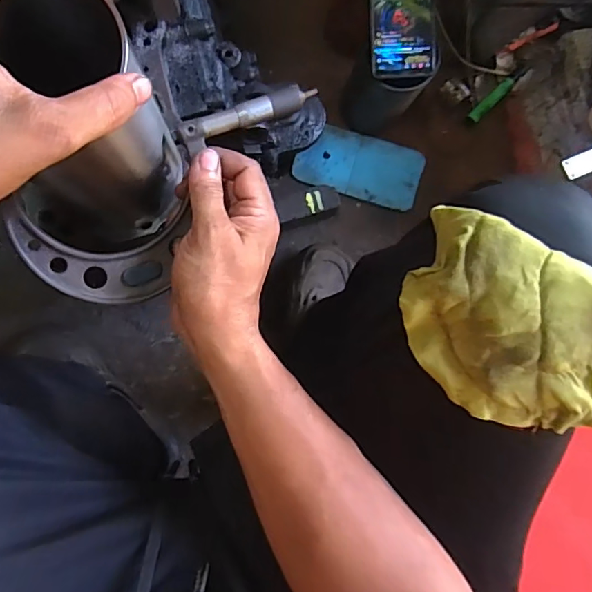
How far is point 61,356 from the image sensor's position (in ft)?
2.08

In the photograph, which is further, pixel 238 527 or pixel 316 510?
pixel 238 527

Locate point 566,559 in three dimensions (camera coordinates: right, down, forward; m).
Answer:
(0.248, 0.240, 0.508)

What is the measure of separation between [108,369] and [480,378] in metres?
0.53

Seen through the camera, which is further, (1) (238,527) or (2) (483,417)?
(1) (238,527)

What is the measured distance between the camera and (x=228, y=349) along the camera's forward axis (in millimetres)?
306

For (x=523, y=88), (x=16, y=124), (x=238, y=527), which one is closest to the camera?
(x=16, y=124)

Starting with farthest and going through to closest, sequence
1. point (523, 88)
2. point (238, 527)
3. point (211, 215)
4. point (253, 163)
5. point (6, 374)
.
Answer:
1. point (523, 88)
2. point (6, 374)
3. point (238, 527)
4. point (253, 163)
5. point (211, 215)

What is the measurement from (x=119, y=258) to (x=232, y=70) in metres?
0.26

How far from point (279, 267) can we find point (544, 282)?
1.485ft

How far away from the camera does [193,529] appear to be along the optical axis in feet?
1.19

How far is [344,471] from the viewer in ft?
1.04

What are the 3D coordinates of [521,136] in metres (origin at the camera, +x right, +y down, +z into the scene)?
(0.329, -0.238, 0.731)

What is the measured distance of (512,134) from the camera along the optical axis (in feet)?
2.46

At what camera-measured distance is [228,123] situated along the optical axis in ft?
1.04

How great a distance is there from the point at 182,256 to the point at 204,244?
1.7cm

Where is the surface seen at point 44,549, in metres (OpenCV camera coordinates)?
(-0.162, 0.161, 0.324)

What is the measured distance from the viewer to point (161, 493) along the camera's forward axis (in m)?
0.37

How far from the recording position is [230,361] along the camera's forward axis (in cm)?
30.7

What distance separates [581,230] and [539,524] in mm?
342

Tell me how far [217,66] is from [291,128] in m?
0.15

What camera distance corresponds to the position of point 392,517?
319mm

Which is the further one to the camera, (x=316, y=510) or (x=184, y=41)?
(x=184, y=41)
